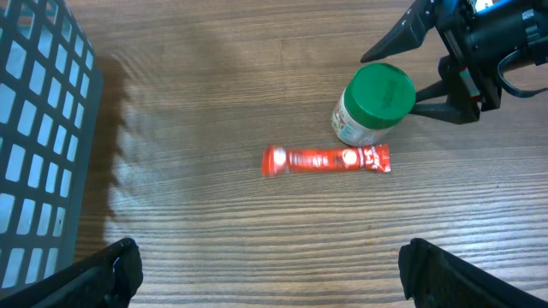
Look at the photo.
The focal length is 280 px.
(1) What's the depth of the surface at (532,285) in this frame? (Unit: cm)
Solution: Maybe 30.3 cm.
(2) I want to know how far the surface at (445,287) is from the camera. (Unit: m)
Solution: I'd say 0.075 m.
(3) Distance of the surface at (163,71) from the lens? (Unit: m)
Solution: Looks like 0.371 m.
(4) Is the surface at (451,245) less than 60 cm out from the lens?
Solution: yep
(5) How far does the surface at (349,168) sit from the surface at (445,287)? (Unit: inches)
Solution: That's roughly 10.3 in.
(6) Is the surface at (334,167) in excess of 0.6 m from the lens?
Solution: nope
